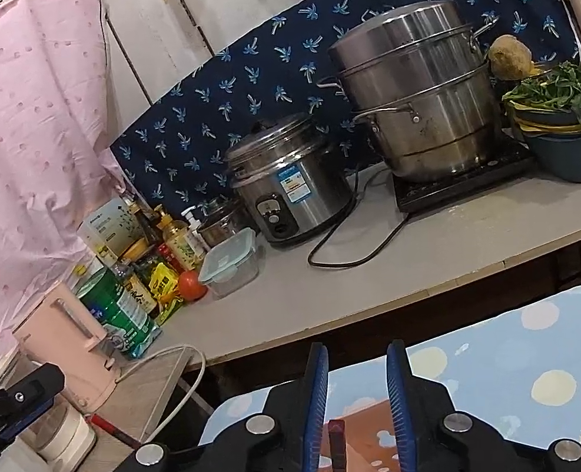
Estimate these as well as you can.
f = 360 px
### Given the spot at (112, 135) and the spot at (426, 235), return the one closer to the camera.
the spot at (426, 235)

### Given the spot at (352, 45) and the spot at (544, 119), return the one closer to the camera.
the spot at (544, 119)

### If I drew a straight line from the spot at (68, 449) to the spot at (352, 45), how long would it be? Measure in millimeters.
889 mm

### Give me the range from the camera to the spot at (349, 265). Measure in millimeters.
632 mm

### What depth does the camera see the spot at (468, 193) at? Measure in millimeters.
614 mm

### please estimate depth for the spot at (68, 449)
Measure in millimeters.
495 mm

